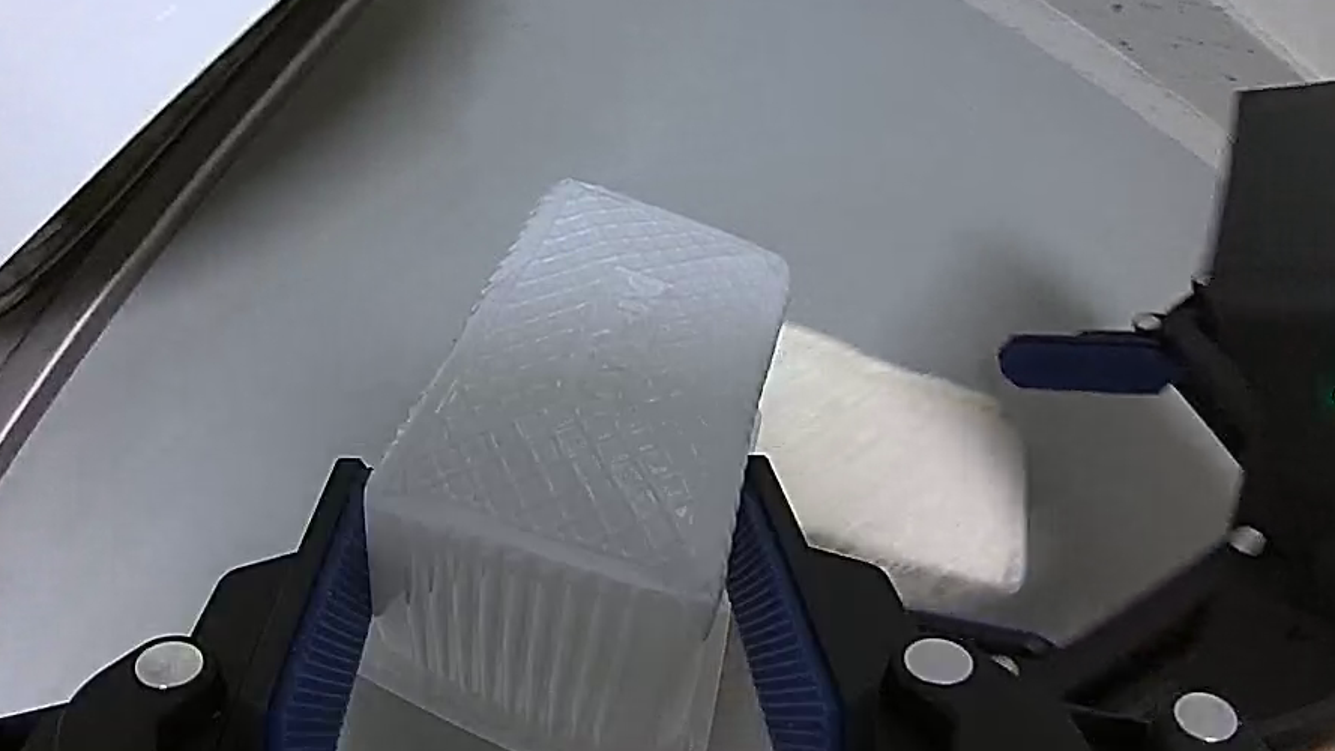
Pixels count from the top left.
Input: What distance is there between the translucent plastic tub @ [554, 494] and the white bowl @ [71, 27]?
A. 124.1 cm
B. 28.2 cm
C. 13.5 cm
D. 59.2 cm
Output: C.
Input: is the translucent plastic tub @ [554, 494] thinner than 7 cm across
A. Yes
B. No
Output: A.
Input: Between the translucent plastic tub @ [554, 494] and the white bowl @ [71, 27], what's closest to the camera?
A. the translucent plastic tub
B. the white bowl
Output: A.
